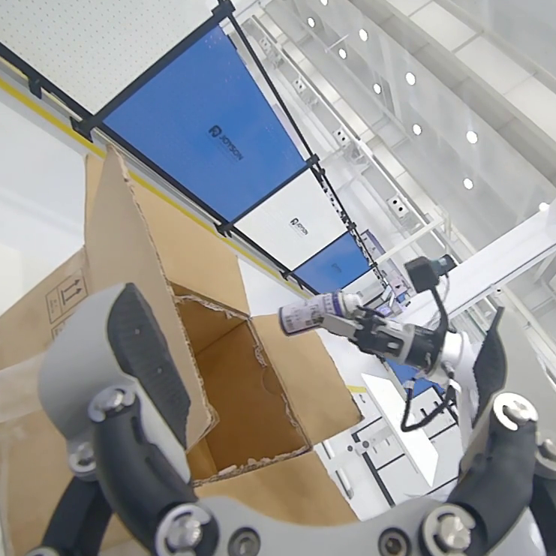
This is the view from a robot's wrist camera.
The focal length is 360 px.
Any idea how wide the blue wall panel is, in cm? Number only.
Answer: 93
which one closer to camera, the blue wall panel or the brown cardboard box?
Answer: brown cardboard box
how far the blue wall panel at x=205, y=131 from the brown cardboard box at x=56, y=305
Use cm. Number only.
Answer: 248
